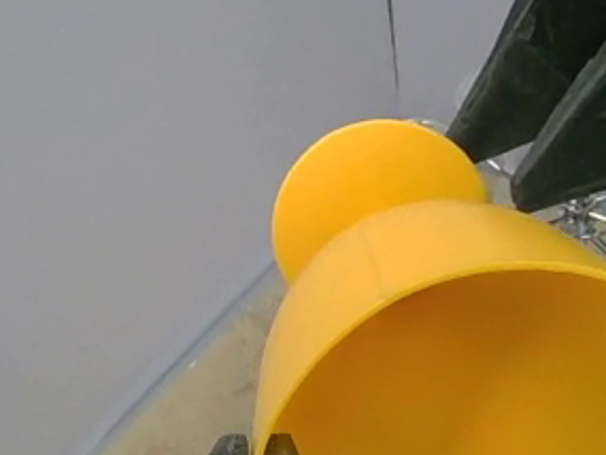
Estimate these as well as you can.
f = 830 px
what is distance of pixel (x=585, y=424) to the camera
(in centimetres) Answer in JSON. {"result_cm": 17.3}
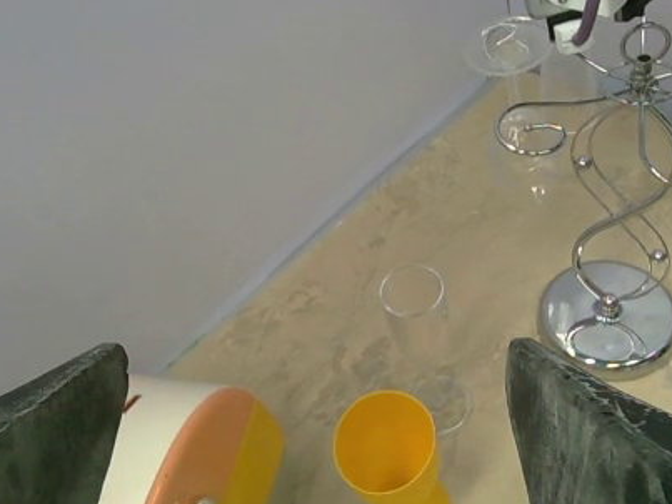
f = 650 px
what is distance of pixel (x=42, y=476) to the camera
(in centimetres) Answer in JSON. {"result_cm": 10.8}
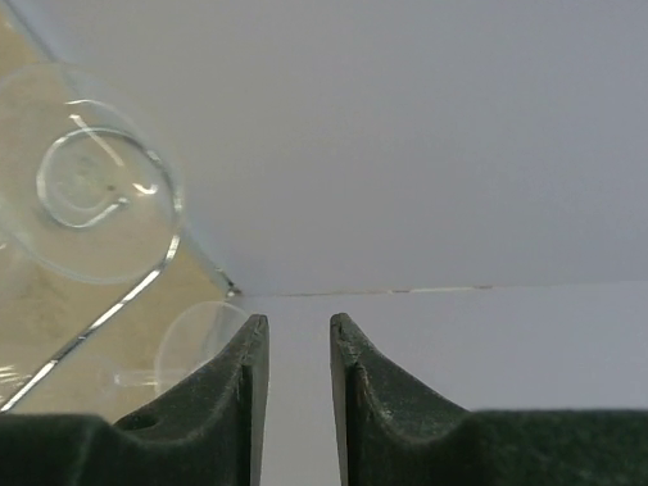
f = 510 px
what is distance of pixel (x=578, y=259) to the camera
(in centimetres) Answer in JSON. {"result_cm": 52.4}
